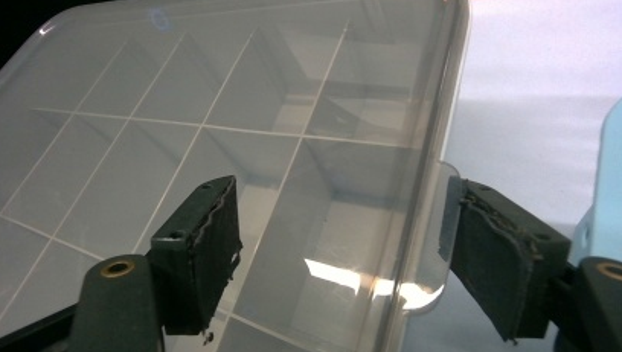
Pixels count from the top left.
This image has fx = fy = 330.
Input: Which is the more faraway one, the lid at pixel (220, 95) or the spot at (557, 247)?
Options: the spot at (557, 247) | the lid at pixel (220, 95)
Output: the lid at pixel (220, 95)
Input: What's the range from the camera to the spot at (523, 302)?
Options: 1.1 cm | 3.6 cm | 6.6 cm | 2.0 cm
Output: 6.6 cm
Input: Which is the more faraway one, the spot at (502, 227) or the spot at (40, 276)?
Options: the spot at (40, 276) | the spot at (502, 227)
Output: the spot at (40, 276)
